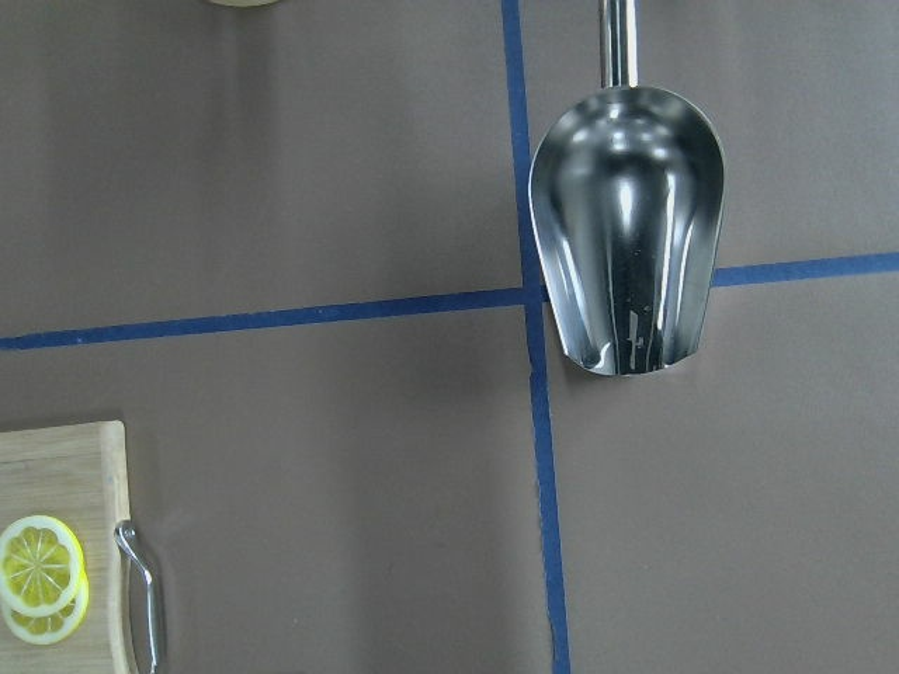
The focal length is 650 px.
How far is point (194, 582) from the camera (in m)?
0.394
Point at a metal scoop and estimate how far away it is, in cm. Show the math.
Position in the image: (628, 164)
Edges: (530, 187), (722, 187)
Size in pixels = 722 - 530 = 192 px
True size: about 9.6 cm
Depth = focal length * true size / size in pixels = 650 * 9.6 / 192 = 32.5 cm
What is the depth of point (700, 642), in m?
0.349
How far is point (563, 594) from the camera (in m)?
0.361
